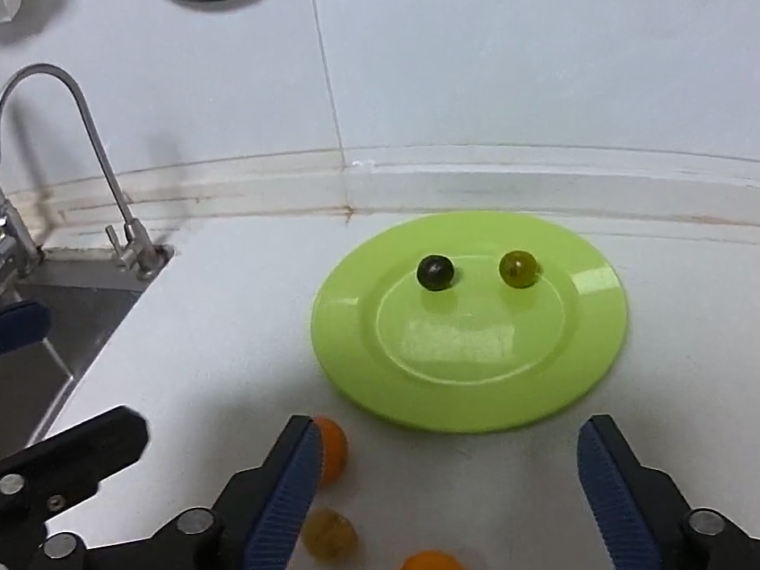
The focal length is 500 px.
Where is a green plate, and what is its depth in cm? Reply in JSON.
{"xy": [485, 355], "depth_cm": 32.3}
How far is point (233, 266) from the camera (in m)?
0.434
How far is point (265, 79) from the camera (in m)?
0.417
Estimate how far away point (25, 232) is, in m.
0.497
